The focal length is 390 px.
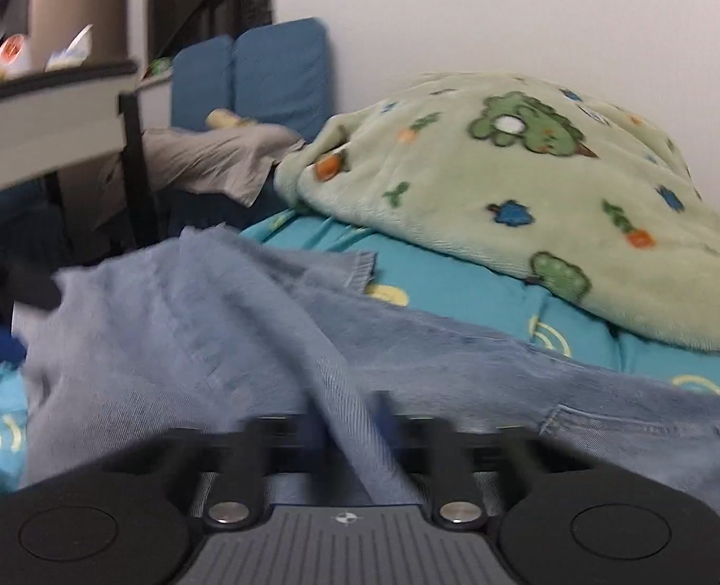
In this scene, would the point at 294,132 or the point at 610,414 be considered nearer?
the point at 610,414

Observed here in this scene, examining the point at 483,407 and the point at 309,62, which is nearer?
the point at 483,407

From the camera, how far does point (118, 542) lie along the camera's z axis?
1.64 inches

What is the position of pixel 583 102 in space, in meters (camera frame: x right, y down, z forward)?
(0.513, -0.436, 0.722)

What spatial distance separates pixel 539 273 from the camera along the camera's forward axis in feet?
1.285

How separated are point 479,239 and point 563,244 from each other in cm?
9.9

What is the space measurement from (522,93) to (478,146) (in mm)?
183

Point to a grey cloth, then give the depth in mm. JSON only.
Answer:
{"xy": [219, 159], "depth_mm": 839}

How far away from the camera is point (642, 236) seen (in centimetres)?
38.2

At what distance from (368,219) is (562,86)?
0.707 metres

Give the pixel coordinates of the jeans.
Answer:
(219, 328)

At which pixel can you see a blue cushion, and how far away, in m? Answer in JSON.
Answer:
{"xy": [278, 74], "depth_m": 1.080}

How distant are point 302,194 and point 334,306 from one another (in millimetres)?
391

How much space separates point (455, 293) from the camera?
0.391 metres

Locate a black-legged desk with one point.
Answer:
(29,111)

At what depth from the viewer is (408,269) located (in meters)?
0.444

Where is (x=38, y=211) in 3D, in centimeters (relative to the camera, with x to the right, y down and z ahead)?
(-99.5, -26.2, 90.9)

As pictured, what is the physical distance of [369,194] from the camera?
0.545 m

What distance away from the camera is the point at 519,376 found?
8.36 inches

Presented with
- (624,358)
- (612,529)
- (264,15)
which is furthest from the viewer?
(264,15)

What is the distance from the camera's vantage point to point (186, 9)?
1.283 metres
